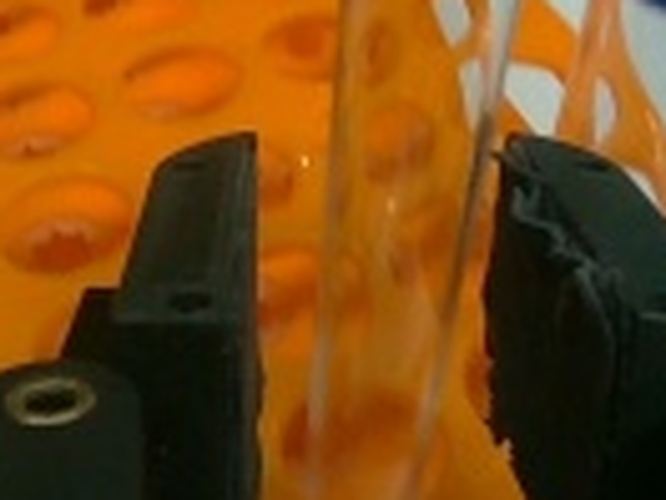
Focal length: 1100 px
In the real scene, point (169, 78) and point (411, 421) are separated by 87mm, point to point.
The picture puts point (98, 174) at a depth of 149mm.
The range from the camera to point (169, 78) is 165mm.
